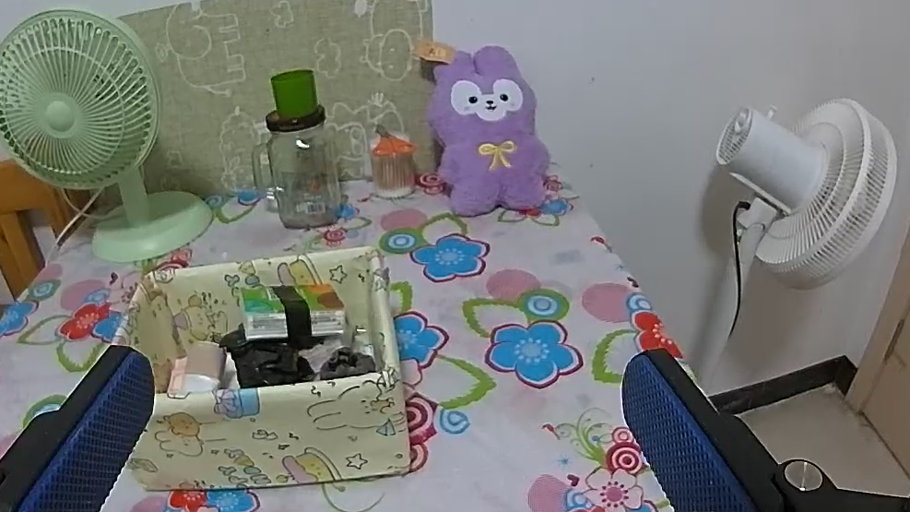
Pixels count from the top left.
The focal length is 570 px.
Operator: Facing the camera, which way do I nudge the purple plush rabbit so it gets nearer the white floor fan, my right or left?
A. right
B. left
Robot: B.
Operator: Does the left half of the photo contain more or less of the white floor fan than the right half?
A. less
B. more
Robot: A.
